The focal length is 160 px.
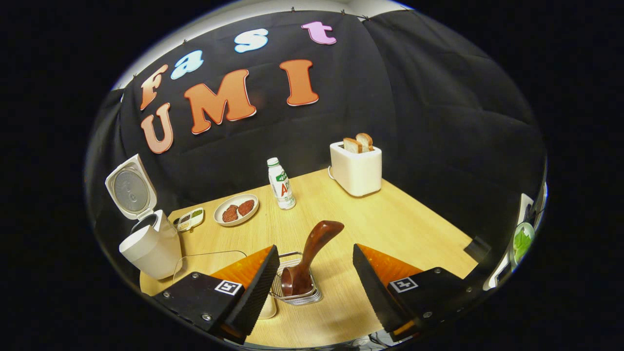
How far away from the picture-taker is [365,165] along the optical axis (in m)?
0.444

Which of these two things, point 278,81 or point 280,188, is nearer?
point 280,188

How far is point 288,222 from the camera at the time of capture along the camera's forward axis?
1.529ft

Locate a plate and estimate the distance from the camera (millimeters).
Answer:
(236, 209), 569 millimeters

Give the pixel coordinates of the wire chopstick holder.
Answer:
(299, 299)

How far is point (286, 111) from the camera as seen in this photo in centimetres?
69.7

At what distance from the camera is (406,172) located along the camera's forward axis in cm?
85.6

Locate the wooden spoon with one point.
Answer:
[312,256]

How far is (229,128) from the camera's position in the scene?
0.661m

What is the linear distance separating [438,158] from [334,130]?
1.945ft

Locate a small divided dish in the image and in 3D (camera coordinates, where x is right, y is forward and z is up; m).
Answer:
(189,219), at (-0.596, 0.547, -0.226)

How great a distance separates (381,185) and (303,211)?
0.305m

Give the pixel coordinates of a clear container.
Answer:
(204,261)

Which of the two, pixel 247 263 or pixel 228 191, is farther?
pixel 228 191

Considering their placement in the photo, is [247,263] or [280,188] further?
[280,188]

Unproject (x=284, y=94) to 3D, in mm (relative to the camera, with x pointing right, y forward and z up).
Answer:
(-138, 655, 466)

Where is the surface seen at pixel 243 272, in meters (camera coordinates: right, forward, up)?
(-0.053, 0.089, -0.081)

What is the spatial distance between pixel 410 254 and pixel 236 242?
1.575 feet

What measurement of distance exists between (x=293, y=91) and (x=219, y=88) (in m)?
0.388

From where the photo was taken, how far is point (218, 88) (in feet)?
1.775

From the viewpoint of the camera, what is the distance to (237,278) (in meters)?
0.079

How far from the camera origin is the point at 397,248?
0.283 m
